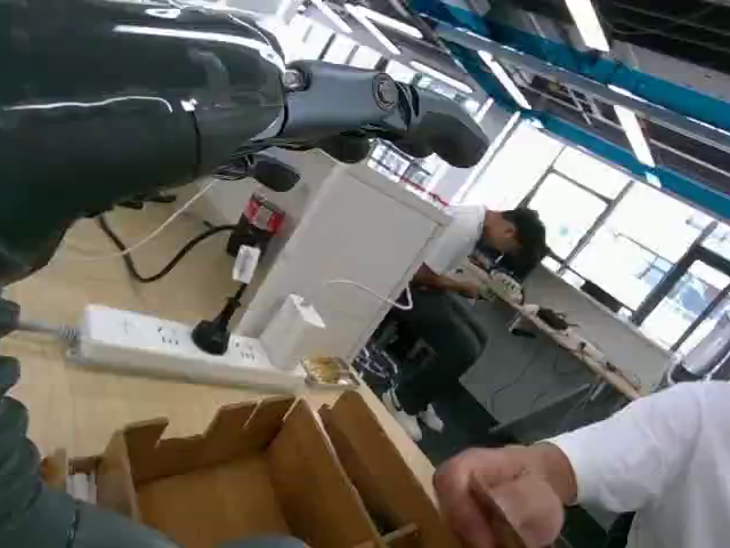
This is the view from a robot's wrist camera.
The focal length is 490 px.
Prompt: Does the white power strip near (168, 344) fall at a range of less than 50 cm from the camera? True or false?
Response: True.

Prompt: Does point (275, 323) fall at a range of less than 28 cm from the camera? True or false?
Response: False.

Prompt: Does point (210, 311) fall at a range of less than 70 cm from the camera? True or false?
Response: True.

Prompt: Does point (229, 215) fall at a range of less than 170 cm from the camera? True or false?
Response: True.

